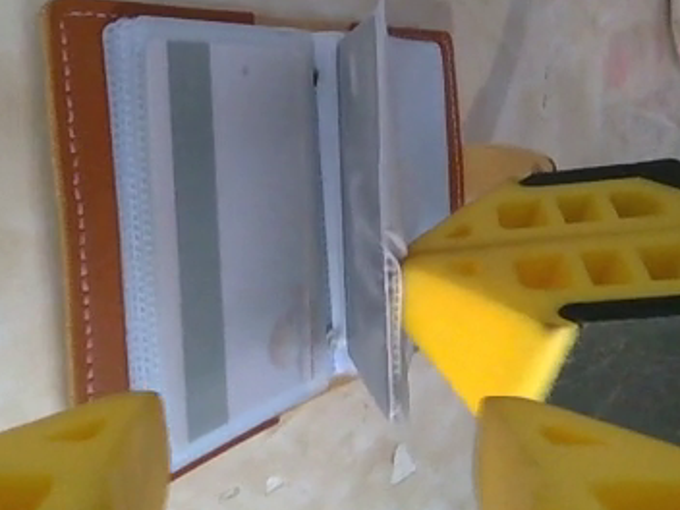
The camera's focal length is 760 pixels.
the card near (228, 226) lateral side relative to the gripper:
Left.
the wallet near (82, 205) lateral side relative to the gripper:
Left.
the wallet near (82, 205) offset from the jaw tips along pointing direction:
5.8 cm.
